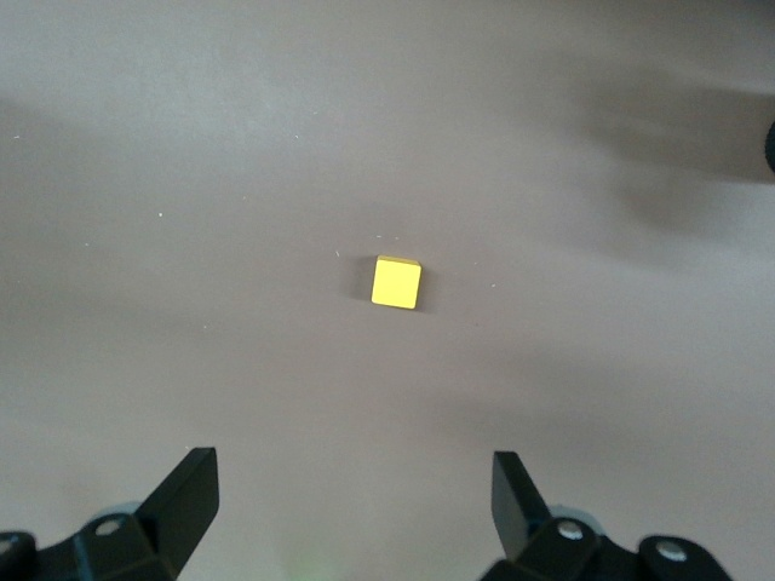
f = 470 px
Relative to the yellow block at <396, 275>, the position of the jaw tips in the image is lower.
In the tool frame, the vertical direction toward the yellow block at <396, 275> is up.
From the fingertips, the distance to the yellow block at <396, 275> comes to 0.365 m.
